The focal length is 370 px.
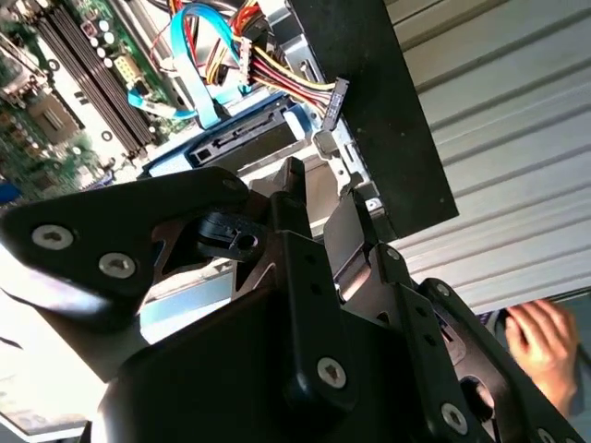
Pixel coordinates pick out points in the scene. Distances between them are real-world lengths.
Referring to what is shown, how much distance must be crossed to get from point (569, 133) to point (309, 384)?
0.40 metres

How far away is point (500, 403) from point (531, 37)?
333mm

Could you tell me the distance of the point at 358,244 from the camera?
130mm

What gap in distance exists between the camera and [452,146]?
362 mm

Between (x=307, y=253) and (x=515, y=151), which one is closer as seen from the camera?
(x=307, y=253)

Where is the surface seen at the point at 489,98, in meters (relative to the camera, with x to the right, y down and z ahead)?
(0.182, -0.113, 0.336)

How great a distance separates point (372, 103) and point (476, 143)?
233mm

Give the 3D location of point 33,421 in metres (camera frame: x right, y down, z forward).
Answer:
(-0.467, 0.362, 0.648)

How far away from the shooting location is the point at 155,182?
0.09 meters

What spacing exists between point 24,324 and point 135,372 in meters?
0.02

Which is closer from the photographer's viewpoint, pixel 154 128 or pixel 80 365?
pixel 80 365

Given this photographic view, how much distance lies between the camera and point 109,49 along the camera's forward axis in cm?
32.2

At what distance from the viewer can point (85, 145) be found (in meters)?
0.38

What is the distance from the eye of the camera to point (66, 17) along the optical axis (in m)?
0.31

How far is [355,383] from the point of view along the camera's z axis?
6.7 cm

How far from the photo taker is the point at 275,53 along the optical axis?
0.17 metres

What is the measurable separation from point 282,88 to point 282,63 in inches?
0.51

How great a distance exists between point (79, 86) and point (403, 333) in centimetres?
37.1

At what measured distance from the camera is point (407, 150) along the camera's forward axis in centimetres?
18.5

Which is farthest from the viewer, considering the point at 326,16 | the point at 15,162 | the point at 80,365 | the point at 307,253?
the point at 15,162

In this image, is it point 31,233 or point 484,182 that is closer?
point 31,233

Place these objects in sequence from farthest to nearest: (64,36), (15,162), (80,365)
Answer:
(15,162), (64,36), (80,365)

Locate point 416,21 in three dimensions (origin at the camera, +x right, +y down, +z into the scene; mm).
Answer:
(105, -170, 310)
